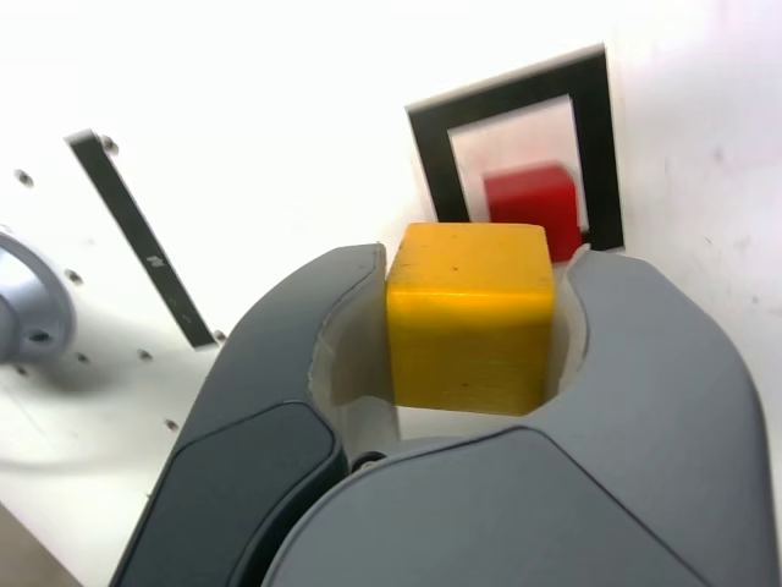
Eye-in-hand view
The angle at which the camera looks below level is 61 degrees.
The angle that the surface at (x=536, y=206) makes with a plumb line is 85 degrees.
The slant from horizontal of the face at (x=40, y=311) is 33 degrees.
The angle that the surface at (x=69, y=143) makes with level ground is 0 degrees.
